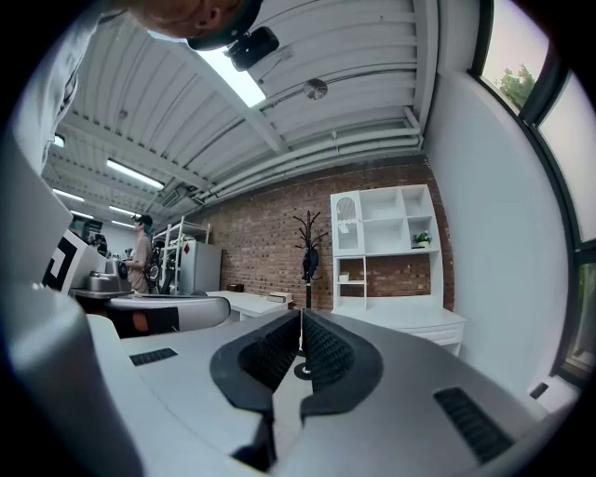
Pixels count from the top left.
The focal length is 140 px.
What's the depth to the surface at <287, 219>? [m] 2.077 m
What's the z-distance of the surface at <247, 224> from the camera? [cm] 243.4 cm
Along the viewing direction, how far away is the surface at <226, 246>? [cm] 257.3 cm
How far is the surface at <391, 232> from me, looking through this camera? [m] 1.375 m
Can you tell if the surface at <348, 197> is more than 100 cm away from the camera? yes
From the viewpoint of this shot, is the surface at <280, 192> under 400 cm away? yes
